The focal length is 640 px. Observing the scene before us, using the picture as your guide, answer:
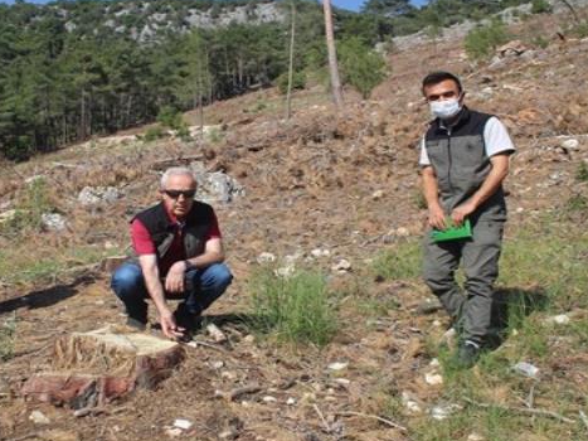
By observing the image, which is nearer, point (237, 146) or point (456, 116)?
point (456, 116)

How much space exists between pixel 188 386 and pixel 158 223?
926mm

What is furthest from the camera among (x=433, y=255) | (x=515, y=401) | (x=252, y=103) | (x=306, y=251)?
(x=252, y=103)

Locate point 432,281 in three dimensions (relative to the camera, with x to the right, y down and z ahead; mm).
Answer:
(762, 340, 3605)

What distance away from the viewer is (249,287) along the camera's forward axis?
199 inches

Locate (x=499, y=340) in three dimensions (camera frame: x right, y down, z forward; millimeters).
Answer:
(1168, 690, 3752)

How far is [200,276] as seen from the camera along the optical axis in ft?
12.0

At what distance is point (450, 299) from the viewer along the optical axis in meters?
3.66

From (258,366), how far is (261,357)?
0.37 ft

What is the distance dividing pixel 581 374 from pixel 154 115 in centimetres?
5828

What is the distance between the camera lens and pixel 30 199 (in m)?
8.93

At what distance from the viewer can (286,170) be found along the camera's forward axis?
950 centimetres

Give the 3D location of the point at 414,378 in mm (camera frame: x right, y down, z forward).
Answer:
(616, 812, 3319)

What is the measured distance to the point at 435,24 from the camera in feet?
153

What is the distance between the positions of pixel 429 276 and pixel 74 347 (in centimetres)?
195

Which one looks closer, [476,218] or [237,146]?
[476,218]

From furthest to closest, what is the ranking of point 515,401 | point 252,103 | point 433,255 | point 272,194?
point 252,103
point 272,194
point 433,255
point 515,401

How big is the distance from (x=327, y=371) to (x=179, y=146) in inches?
378

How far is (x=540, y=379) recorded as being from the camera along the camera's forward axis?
10.6 feet

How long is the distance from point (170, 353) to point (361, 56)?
19.4m

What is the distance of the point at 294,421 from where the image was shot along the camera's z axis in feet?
9.27

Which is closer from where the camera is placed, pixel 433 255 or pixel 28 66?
pixel 433 255

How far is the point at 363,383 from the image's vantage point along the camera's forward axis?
10.7ft
